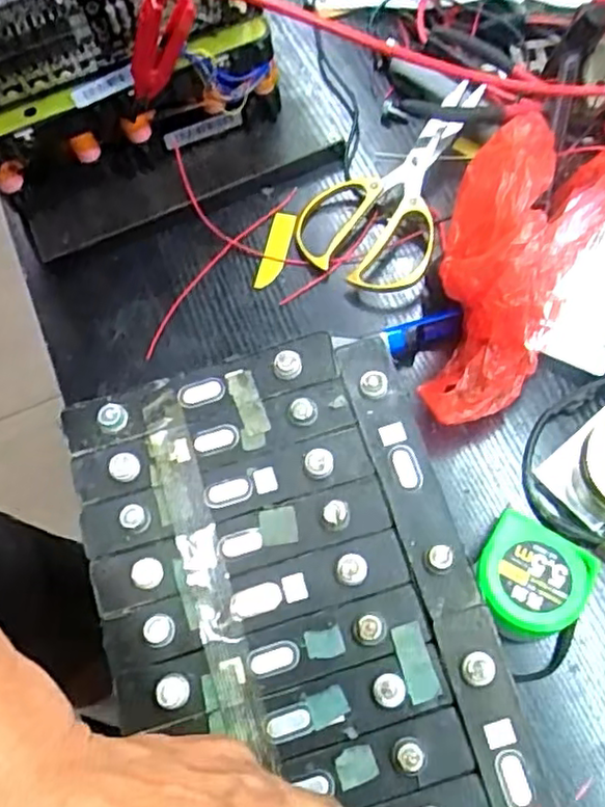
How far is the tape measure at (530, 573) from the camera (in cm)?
41.0
